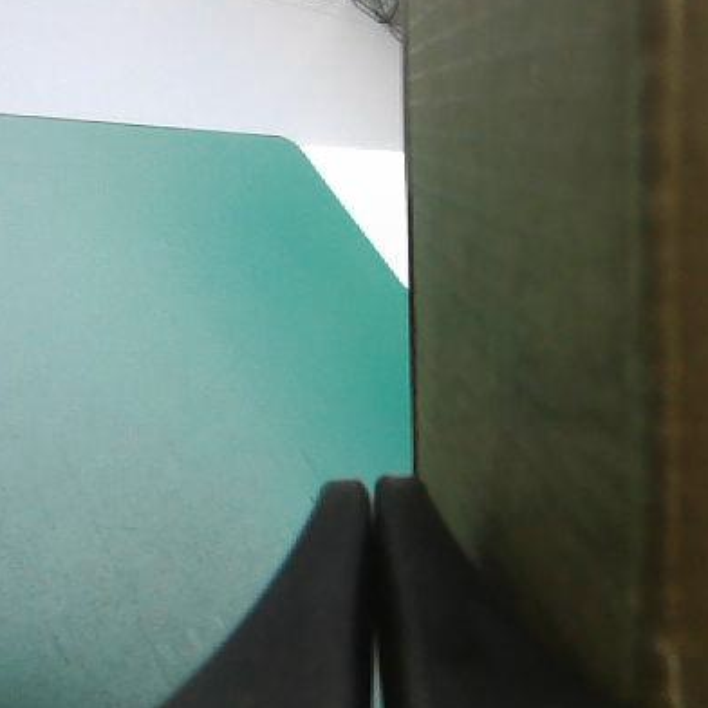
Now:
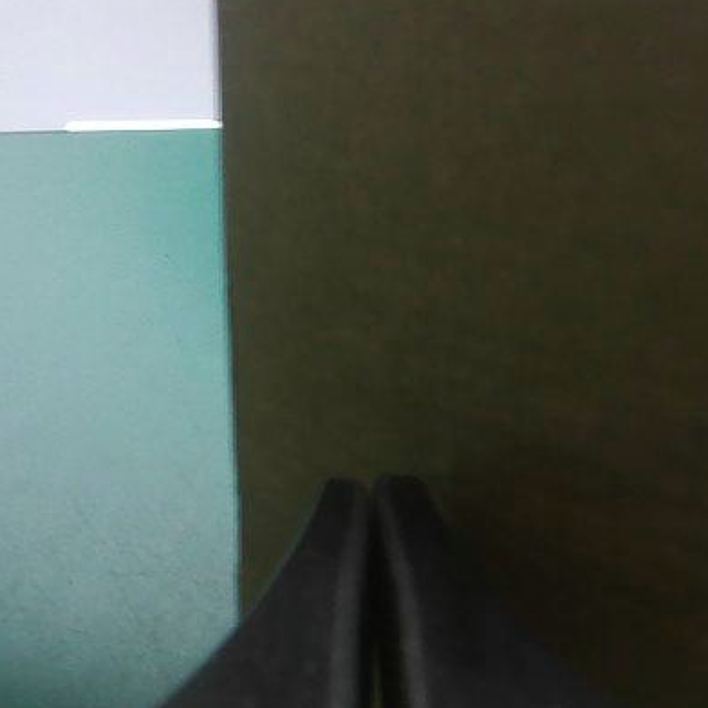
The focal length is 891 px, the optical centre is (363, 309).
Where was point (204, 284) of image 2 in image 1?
[205, 273]
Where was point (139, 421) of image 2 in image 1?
[133, 390]
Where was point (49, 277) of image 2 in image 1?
[54, 250]
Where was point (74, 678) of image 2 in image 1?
[53, 615]
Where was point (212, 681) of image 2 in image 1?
on the gripper
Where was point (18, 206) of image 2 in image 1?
[29, 185]
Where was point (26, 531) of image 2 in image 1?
[15, 476]
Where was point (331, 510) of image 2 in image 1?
on the gripper
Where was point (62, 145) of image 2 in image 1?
[75, 135]
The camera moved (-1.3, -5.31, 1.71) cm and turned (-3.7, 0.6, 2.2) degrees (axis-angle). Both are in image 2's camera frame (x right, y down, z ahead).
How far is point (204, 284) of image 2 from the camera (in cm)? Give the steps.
In image 1: (205, 273)
Lens distortion: small
Without the rotation = (205, 273) rotated by (3.7, -0.6, -2.2) degrees = (192, 221)
Shift in y = 221 - 284 = -63 px
Pixels from centre = 221 - 309 = -88 px
Depth = (focal length × move down - pixels from centre × move ahead) / shift = (891 × (-5.31) - (-88) × 1.71) / (-63) = (-4731.21 - (-150.48)) / (-63) = -4580.73 / (-63) = 72.7 cm
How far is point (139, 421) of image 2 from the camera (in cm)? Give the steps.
In image 1: (133, 390)
Lens distortion: small
Without the rotation = (133, 390) rotated by (3.7, -0.6, -2.2) degrees = (126, 341)
Shift in y = 341 - 421 = -80 px
Pixels from centre = 341 - 309 = 32 px
Depth = (focal length × move down - pixels from centre × move ahead) / shift = (891 × (-5.31) - 32 × 1.71) / (-80) = (-4731.21 - 54.72) / (-80) = -4785.93 / (-80) = 59.8 cm
